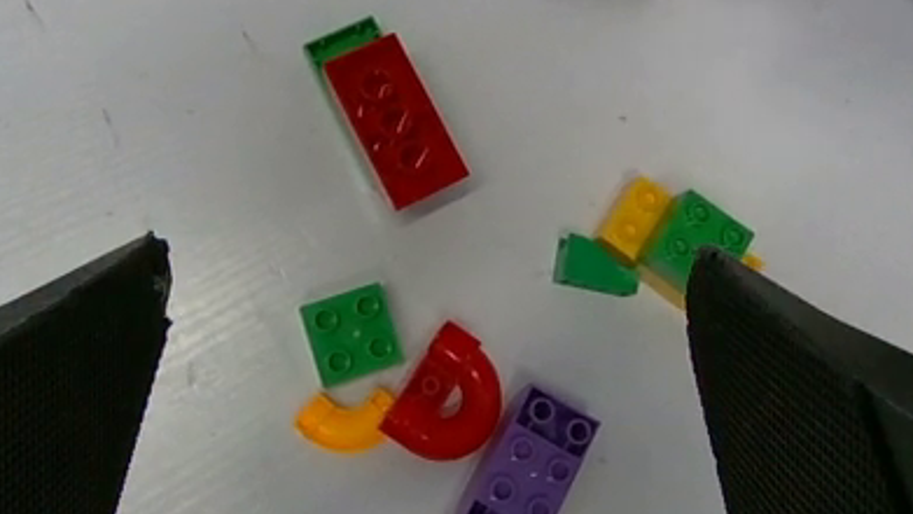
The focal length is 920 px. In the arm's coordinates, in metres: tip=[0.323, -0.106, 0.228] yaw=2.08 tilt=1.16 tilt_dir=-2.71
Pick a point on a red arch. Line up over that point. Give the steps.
Red arch: at (447, 396)
Spot straight below the gripper: (360, 342)
Error right in the image: about 0.034 m
Error up in the image: about -0.019 m
Image right, in the arm's axes = (cos(yaw), sin(yaw)) = (cos(2.08), sin(2.08)) = (-0.487, 0.873)
Image up, in the arm's axes = (-sin(yaw), cos(yaw)) = (-0.873, -0.487)
Move = error right * image right + error up * image up = 0.034 * (-0.487, 0.873) + (-0.019) * (-0.873, -0.487) = (0.000, 0.039) m
New position = tip + move = (0.323, -0.106) + (0.000, 0.039) = (0.323, -0.067) m
Length of the move = sqrt(0.000^2 + 0.039^2) = 0.039 m
Lined up before moving (within 0.02 m)? 0.039 >= 0.02, so no
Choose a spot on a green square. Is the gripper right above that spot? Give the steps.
Green square: at (351, 335)
Spot straight below the gripper: (360, 342)
Error right in the image: about -0.003 m
Error up in the image: about 0.003 m
Image right, in the arm's axes = (cos(yaw), sin(yaw)) = (cos(2.08), sin(2.08)) = (-0.487, 0.873)
Image up, in the arm's axes = (-sin(yaw), cos(yaw)) = (-0.873, -0.487)
Move = error right * image right + error up * image up = -0.003 * (-0.487, 0.873) + 0.003 * (-0.873, -0.487) = (-0.001, -0.004) m
New position = tip + move = (0.323, -0.106) + (-0.001, -0.004) = (0.322, -0.110) m
Length of the move = sqrt((-0.001)^2 + (-0.004)^2) = 0.004 m
Lined up (within 0.02 m)? 0.004 < 0.02, so yes
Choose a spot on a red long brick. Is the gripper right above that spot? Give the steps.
Red long brick: at (398, 120)
Spot straight below the gripper: (360, 342)
Error right in the image: about 0.011 m
Error up in the image: about 0.083 m
Image right, in the arm's axes = (cos(yaw), sin(yaw)) = (cos(2.08), sin(2.08)) = (-0.487, 0.873)
Image up, in the arm's axes = (-sin(yaw), cos(yaw)) = (-0.873, -0.487)
Move = error right * image right + error up * image up = 0.011 * (-0.487, 0.873) + 0.083 * (-0.873, -0.487) = (-0.078, -0.031) m
New position = tip + move = (0.323, -0.106) + (-0.078, -0.031) = (0.245, -0.137) m
Length of the move = sqrt((-0.078)^2 + (-0.031)^2) = 0.084 m
Lined up (within 0.02 m)? 0.084 >= 0.02, so no
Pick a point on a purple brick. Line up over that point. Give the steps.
Purple brick: at (526, 477)
Spot straight below the gripper: (360, 342)
Error right in the image: about 0.064 m
Error up in the image: about -0.048 m
Image right, in the arm's axes = (cos(yaw), sin(yaw)) = (cos(2.08), sin(2.08)) = (-0.487, 0.873)
Image up, in the arm's axes = (-sin(yaw), cos(yaw)) = (-0.873, -0.487)
Move = error right * image right + error up * image up = 0.064 * (-0.487, 0.873) + (-0.048) * (-0.873, -0.487) = (0.011, 0.079) m
New position = tip + move = (0.323, -0.106) + (0.011, 0.079) = (0.334, -0.027) m
Length of the move = sqrt(0.011^2 + 0.079^2) = 0.080 m
Lined up before moving (within 0.02 m)? 0.080 >= 0.02, so no
